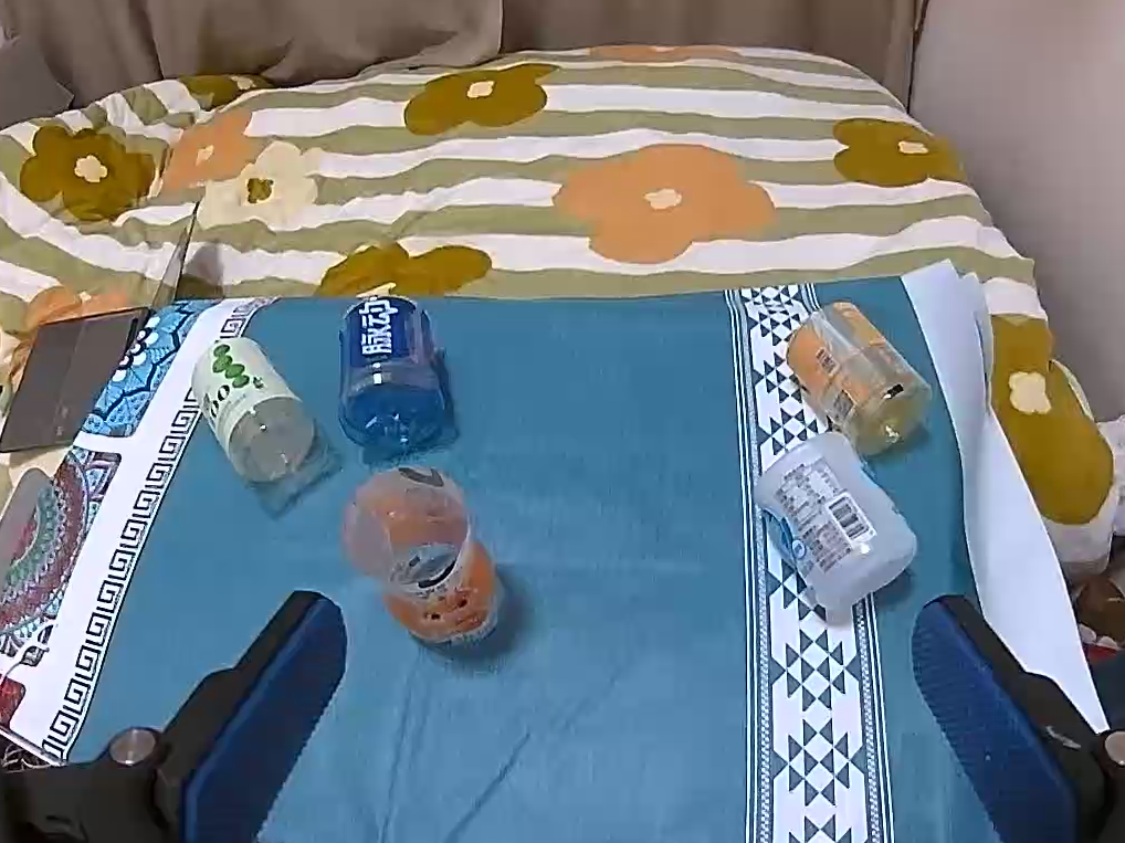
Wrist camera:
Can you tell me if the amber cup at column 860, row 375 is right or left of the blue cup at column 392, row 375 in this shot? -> right
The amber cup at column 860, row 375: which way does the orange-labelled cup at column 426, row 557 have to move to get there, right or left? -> right
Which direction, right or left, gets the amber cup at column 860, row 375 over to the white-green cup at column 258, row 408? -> left
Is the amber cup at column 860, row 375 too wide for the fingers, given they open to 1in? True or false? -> true
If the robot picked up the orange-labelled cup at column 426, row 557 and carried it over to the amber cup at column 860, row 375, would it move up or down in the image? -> up
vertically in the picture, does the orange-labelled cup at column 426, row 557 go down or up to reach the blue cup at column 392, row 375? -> up
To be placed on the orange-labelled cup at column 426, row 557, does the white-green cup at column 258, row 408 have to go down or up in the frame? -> down
